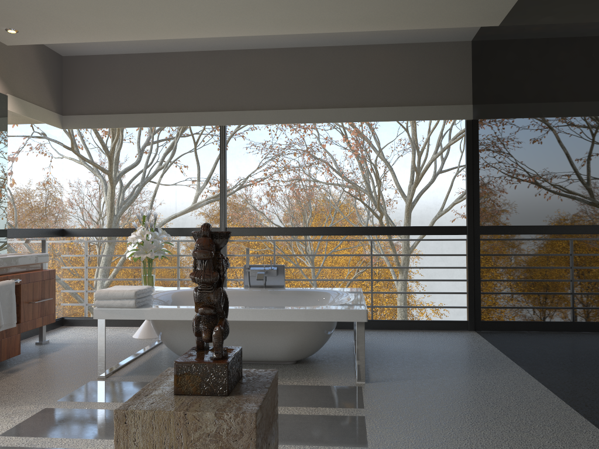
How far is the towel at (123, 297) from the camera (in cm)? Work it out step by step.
Endpoints: (94, 297), (152, 297)
Physical size ≈ 42.8 cm
Size in the image = 152 - 94 = 58 px
Focal length ≈ 520 px
Depth = focal length * physical size / size in the image = 520 * 42.8 / 58 = 383.7 cm
